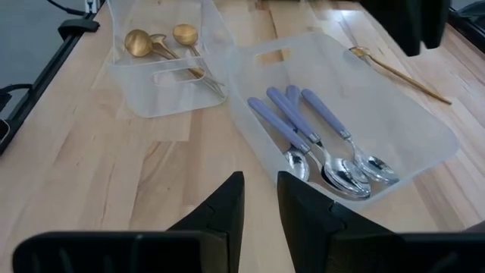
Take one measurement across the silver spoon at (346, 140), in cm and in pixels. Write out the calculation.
True size ≈ 14.4 cm
Opposite edges: (306, 100), (391, 184)
Size in pixels = sqrt((391 - 306)^2 + (184 - 100)^2) = 120 px
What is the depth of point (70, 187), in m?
0.246
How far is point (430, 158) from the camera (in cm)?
30.3
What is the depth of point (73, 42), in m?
0.401
